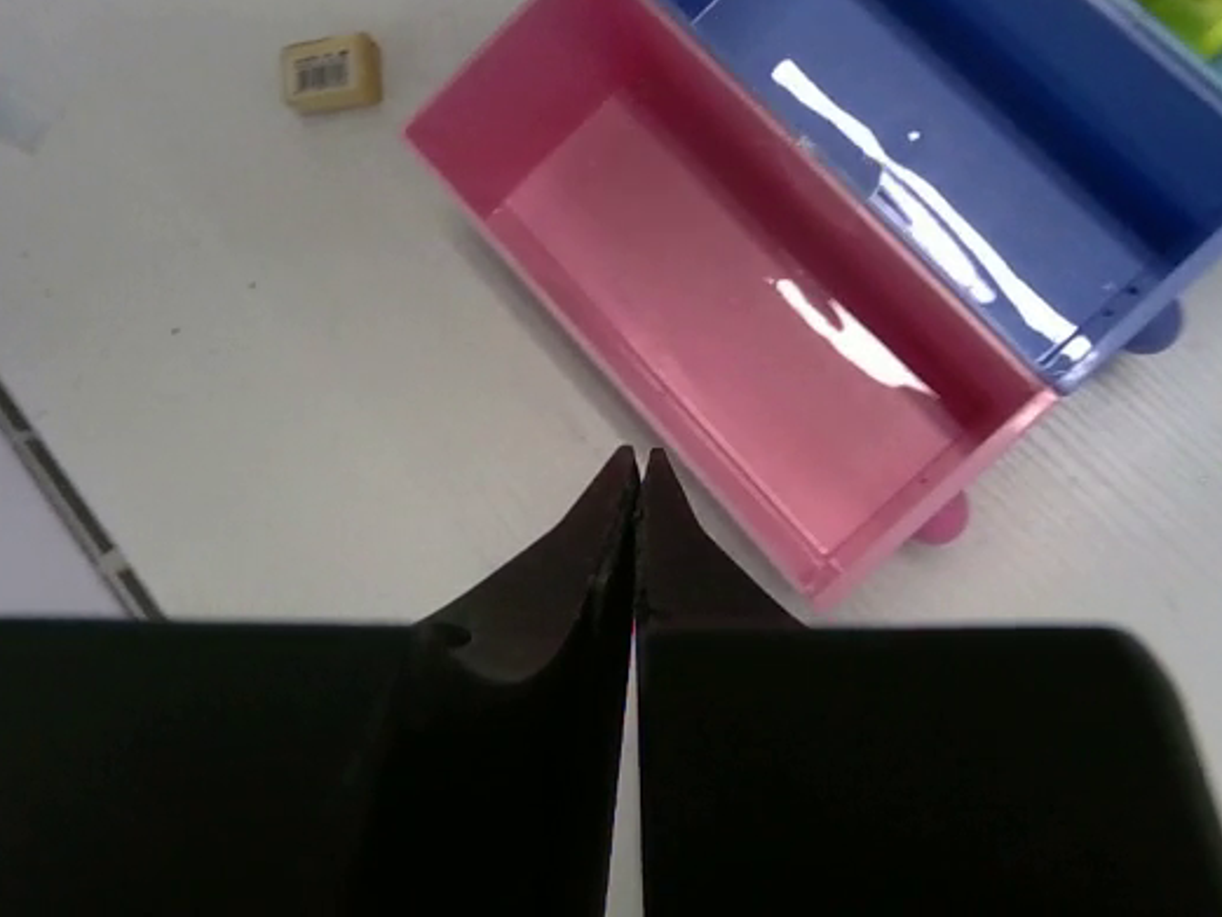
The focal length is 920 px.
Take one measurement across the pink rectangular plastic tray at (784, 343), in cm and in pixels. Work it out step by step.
Actual size ≈ 16.8 cm
Edges: (483, 49), (942, 508)
Size in the image = √((942 - 483)² + (508 - 49)²) = 649 px
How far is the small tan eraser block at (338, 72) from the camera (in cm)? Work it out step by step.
Actual size ≈ 3.6 cm
Edges: (281, 79), (382, 67)
Size in the image = √((382 - 281)² + (79 - 67)²) = 102 px
Distance = focal length · actual size / size in the image = 920 · 3.6 / 102 = 32.5 cm
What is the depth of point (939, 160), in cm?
28.5
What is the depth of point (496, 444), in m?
0.306
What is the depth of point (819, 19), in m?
0.297
